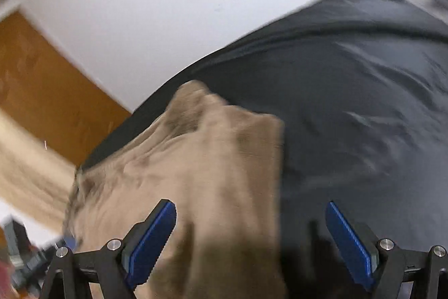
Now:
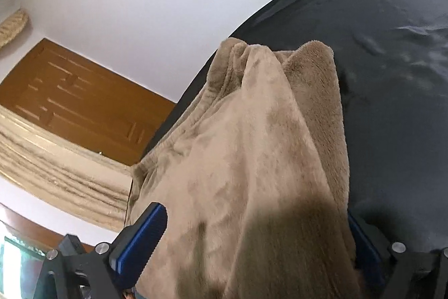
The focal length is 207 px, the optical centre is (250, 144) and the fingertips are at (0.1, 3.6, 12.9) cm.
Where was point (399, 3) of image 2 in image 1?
[354, 85]
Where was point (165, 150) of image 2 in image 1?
[115, 171]
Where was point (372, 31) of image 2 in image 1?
[320, 109]
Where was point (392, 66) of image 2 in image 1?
[327, 149]
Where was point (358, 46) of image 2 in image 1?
[304, 121]
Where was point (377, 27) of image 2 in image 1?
[326, 106]
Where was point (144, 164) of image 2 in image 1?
[92, 178]
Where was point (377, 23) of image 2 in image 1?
[327, 102]
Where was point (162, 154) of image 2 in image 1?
[111, 173]
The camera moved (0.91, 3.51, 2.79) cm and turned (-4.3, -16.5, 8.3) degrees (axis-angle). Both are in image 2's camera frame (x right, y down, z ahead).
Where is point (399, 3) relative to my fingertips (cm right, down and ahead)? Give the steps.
Match in image 1: (354, 85)
Lens distortion: too large to triangulate
Depth by eye ≈ 11.5 cm
Right of the camera ≈ 13.4 cm
Down from the camera ≈ -12.6 cm
From the fingertips = (right, down, depth) - fingertips = (13.4, -12.6, 11.5) - (0.1, 3.6, 12.9) = (13.3, -16.2, -1.4) cm
Is that point where the fingertips would close? no
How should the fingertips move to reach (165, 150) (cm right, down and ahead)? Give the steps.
Match in image 1: (115, 171)
Lens distortion: too large to triangulate
Depth by eye ≈ 27.8 cm
Right of the camera ≈ -12.1 cm
Down from the camera ≈ 0.9 cm
From the fingertips = (right, down, depth) - fingertips = (-12.1, 0.9, 27.8) - (0.1, 3.6, 12.9) = (-12.2, -2.7, 14.9) cm
Is that point where the fingertips would close? no
